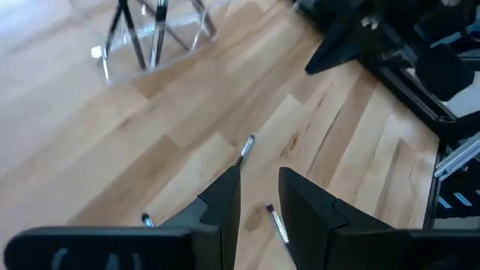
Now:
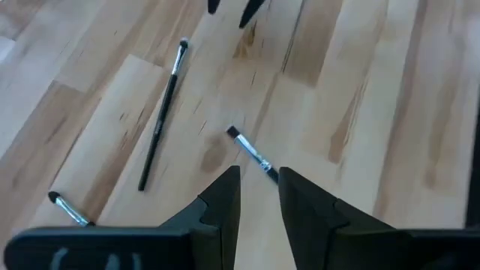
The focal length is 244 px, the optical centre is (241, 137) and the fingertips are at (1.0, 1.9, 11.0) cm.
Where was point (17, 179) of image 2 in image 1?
[122, 197]
